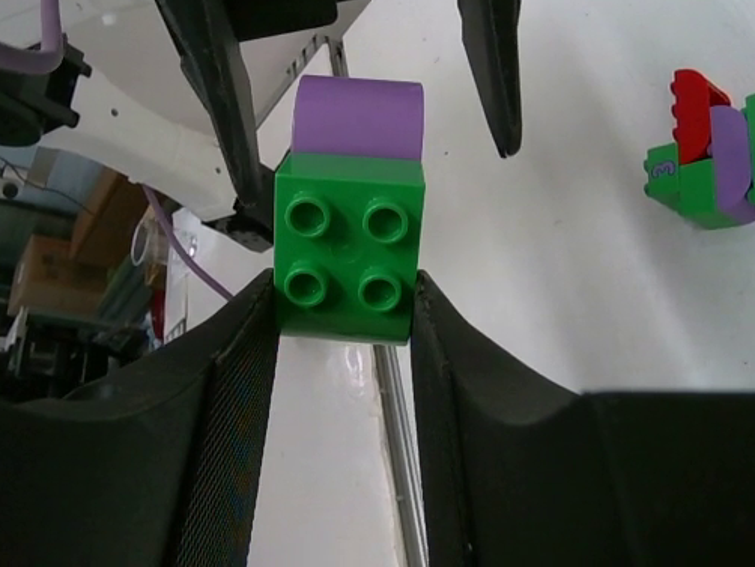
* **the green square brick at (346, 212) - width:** 3.1 centimetres
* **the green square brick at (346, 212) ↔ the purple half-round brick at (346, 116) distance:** 3.0 centimetres
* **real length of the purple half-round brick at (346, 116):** 3.1 centimetres
